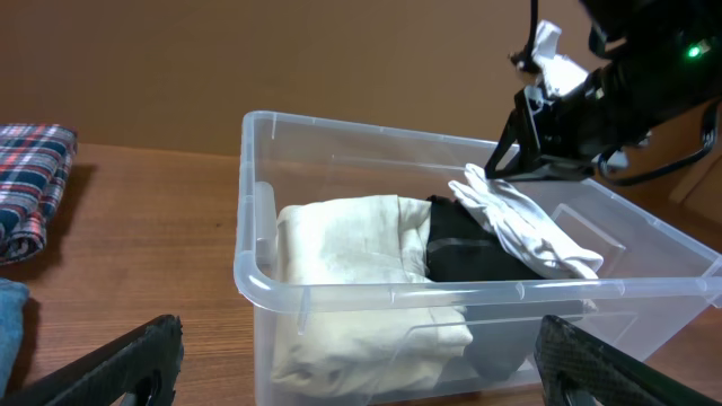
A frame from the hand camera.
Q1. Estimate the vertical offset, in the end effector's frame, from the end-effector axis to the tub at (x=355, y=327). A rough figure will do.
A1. Down 0.07 meters.

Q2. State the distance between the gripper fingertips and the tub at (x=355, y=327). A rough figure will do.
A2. 0.10 meters.

